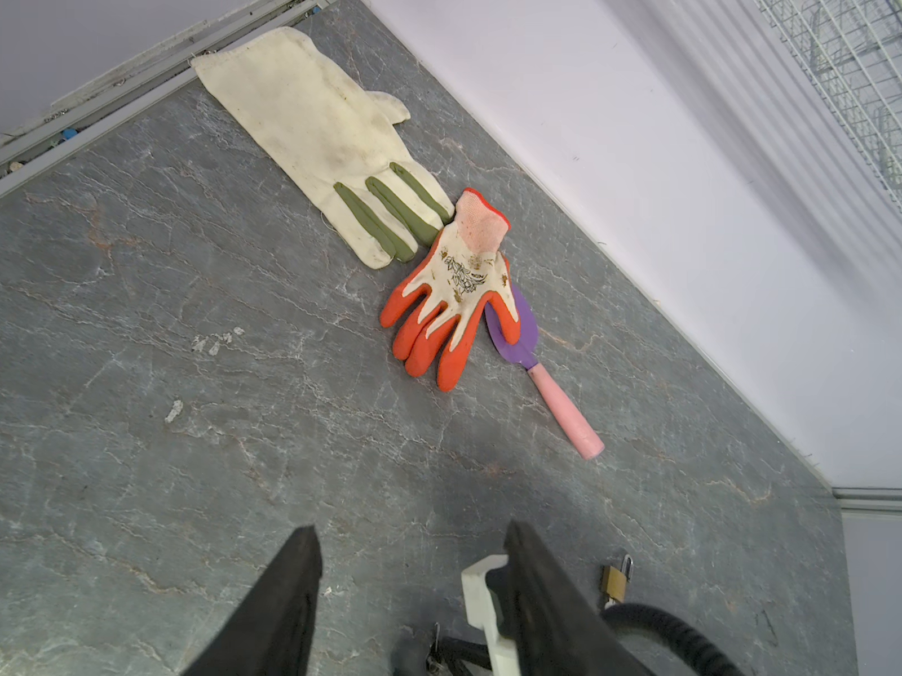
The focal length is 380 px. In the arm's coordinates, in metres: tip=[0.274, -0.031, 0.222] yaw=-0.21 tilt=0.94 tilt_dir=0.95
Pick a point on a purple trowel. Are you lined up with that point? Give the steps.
Purple trowel: pixel (517, 353)
Going straight down, the gripper lands at: (260, 512)
Offset right in the image ≈ 0.248 m
Offset up in the image ≈ 0.143 m
Image right, in the arm's axes = (cos(yaw), sin(yaw)) = (cos(-0.21), sin(-0.21)) = (0.978, -0.208)
Image up, in the arm's axes = (-sin(yaw), cos(yaw)) = (0.208, 0.978)
Move = offset right × image right + offset up × image up = 0.248 × (0.978, -0.208) + 0.143 × (0.208, 0.978) = (0.272, 0.088) m
Target = tip + move = (0.274, -0.031) + (0.272, 0.088) = (0.546, 0.057) m
Distance to move = √(0.272² + 0.088²) = 0.286 m
Lined up (within 0.02 m)? 0.286 ≥ 0.02, so no
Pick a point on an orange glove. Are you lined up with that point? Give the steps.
Orange glove: pixel (461, 275)
Going straight down, the gripper lands at: (260, 512)
Offset right in the image ≈ 0.170 m
Offset up in the image ≈ 0.207 m
Image right, in the arm's axes = (cos(yaw), sin(yaw)) = (cos(-0.21), sin(-0.21)) = (0.978, -0.208)
Image up, in the arm's axes = (-sin(yaw), cos(yaw)) = (0.208, 0.978)
Move = offset right × image right + offset up × image up = 0.170 × (0.978, -0.208) + 0.207 × (0.208, 0.978) = (0.209, 0.167) m
Target = tip + move = (0.274, -0.031) + (0.209, 0.167) = (0.483, 0.136) m
Distance to move = √(0.209² + 0.167²) = 0.268 m
Lined up (within 0.02 m)? 0.268 ≥ 0.02, so no
